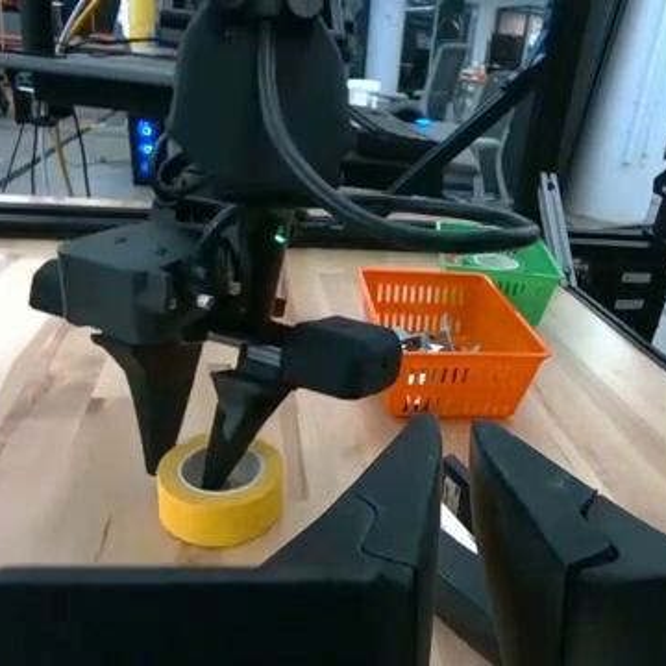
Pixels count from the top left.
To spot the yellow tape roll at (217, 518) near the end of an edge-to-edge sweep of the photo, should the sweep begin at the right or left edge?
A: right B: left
A
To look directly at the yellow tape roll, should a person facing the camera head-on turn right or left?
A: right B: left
A
